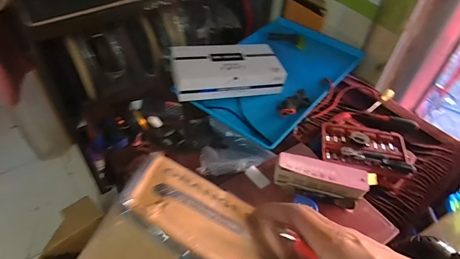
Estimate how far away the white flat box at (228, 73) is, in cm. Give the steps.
Endpoints: (171, 74), (285, 69)
Physical size ≈ 41.9 cm
Apparent size = √((285 − 171)² + (74 − 69)²) = 114 px
Focal length ≈ 310 px
Depth = focal length × physical size / apparent size = 310 × 41.9 / 114 = 113.9 cm
